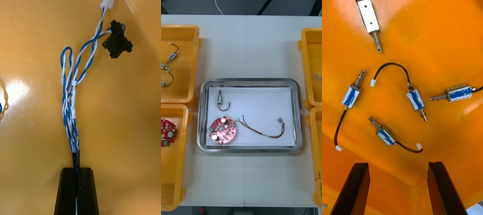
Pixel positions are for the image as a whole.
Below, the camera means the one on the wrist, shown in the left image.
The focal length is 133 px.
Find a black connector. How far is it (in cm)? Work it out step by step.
Position in the image: (117, 34)
Opposite edges: (102, 44), (124, 35)
Apparent size = √((124 − 102)² + (44 − 35)²) = 24 px
Real size ≈ 1.1 cm
Depth = focal length × real size / apparent size = 133 × 1.1 / 24 = 6.1 cm
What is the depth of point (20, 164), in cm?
9.9
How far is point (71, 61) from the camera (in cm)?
7.3
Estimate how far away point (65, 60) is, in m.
0.074
